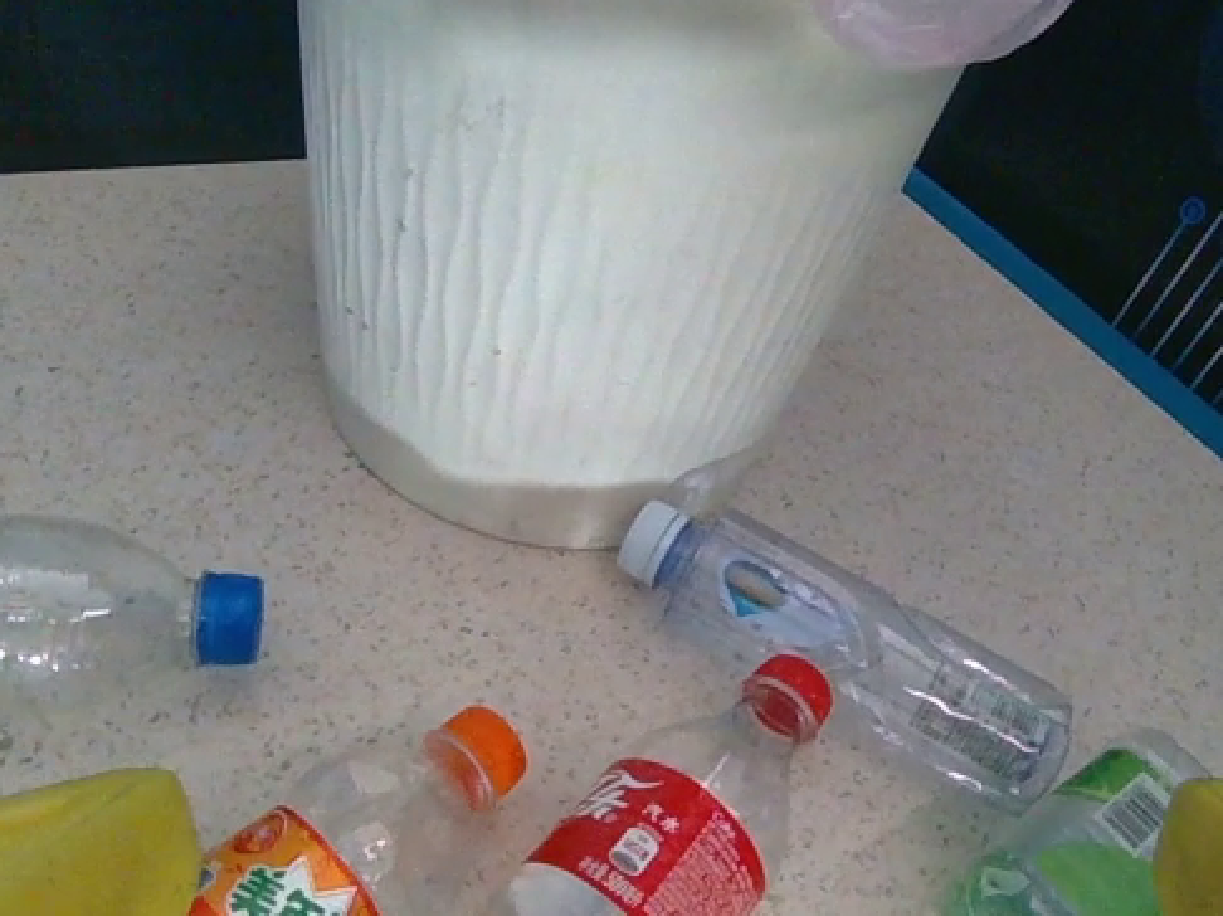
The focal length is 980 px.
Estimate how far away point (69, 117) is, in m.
0.52
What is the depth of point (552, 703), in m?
0.37
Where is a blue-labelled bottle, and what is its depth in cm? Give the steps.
Location: (924, 693)
Opposite edges: (629, 530), (1059, 767)
Size in pixels = √((1059 - 629)² + (767 - 530)²) = 491 px
Physical size ≈ 18.0 cm
Depth = focal length × physical size / size in pixels = 980 × 18.0 / 491 = 35.9 cm
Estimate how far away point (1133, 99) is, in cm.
67.5
